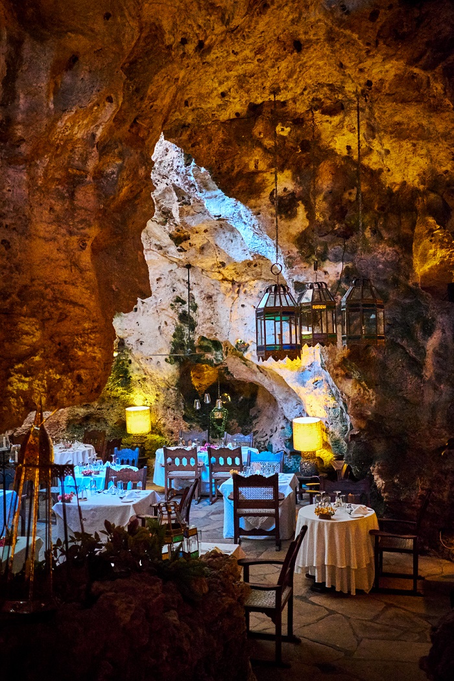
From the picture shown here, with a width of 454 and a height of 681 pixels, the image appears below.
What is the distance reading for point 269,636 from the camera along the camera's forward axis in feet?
17.1

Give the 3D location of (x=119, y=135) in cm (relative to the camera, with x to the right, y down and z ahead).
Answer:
(-95, -182, 496)

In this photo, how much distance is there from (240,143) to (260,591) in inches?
222

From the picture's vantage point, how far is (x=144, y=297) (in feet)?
18.0

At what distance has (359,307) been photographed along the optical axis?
6.02m

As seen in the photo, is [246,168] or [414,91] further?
[246,168]

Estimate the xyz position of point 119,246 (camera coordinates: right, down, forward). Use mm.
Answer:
(-1003, -876, 5242)

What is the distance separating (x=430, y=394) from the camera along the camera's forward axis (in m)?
8.00

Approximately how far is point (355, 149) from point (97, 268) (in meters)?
4.42

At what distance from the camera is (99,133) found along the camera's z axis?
449cm

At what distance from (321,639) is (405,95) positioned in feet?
18.7

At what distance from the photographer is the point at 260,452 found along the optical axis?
12.7 m

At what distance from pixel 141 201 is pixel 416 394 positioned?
510cm

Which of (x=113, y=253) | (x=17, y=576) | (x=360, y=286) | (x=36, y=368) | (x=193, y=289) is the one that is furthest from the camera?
(x=193, y=289)

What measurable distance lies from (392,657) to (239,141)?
6.32m

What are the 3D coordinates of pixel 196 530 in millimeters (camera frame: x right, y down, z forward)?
(-236, 1456, 4305)

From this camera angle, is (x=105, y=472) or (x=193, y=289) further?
(x=193, y=289)

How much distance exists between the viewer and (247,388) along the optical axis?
1484 centimetres

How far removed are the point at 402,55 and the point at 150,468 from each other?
11504mm

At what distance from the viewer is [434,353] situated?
781 cm

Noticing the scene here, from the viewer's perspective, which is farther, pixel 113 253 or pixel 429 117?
pixel 429 117

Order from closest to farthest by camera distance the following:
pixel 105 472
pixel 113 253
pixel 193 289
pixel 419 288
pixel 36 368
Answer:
1. pixel 36 368
2. pixel 113 253
3. pixel 419 288
4. pixel 105 472
5. pixel 193 289

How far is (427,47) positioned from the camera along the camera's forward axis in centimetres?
532
